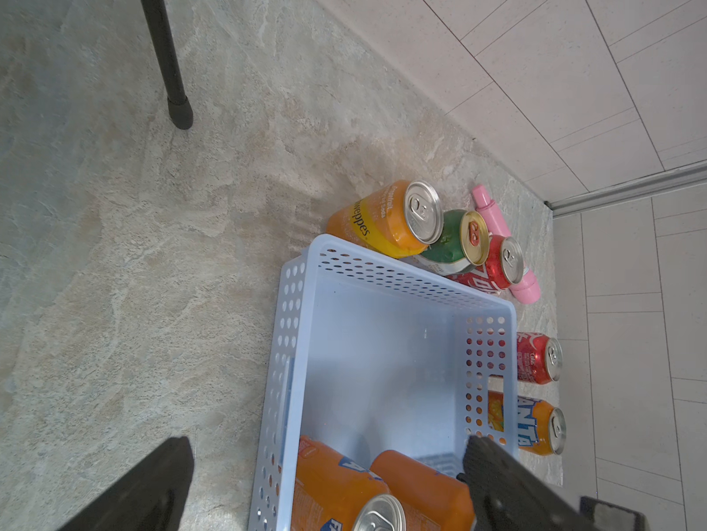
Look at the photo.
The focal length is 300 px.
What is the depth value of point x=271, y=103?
~12.3 inches.

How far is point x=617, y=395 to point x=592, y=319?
~6.0 inches.

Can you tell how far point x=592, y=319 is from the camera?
~28.3 inches.

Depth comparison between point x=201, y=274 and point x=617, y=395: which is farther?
Point x=617, y=395.

